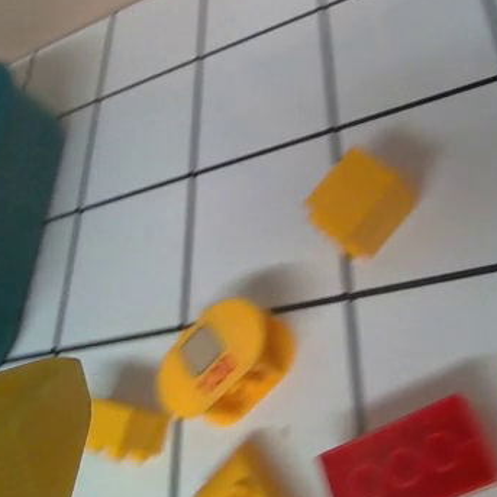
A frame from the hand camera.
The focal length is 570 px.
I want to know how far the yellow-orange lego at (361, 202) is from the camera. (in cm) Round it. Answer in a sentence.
In this image, the depth of the yellow-orange lego at (361, 202) is roughly 27 centimetres.
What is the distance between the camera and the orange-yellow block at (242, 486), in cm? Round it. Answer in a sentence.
Looking through the camera, the orange-yellow block at (242, 486) is about 24 centimetres away.
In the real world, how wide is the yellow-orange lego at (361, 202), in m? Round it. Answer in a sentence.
The estimated width of the yellow-orange lego at (361, 202) is 0.04 metres.
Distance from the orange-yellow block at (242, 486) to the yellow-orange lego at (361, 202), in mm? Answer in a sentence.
The vector from the yellow-orange lego at (361, 202) to the orange-yellow block at (242, 486) has a length of 133 millimetres.
